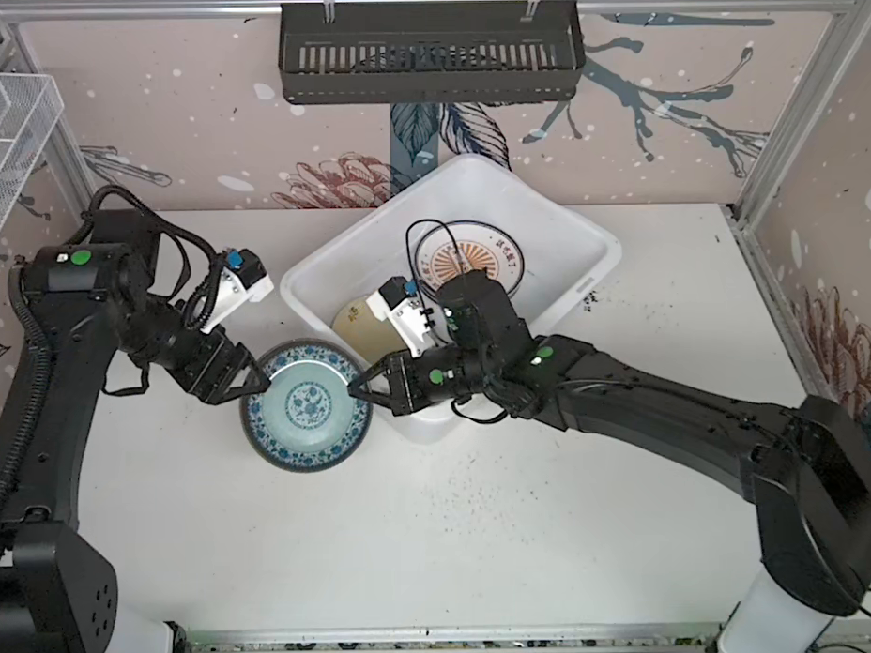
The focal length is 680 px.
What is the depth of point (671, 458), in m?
0.55
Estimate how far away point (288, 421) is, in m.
0.79
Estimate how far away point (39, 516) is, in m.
0.42
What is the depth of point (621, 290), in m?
1.13
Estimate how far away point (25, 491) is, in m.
0.43
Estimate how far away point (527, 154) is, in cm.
119.7
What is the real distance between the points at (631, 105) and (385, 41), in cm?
43.6
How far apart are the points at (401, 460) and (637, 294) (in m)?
0.49
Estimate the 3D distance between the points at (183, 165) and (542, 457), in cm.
76.8
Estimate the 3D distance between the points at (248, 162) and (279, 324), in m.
0.31
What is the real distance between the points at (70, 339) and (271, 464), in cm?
32.6
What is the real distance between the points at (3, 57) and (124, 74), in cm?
17.6
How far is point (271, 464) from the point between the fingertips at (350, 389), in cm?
12.2
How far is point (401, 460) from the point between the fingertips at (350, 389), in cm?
19.2
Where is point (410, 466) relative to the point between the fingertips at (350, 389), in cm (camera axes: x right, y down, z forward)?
7.6, 13.2, 14.7
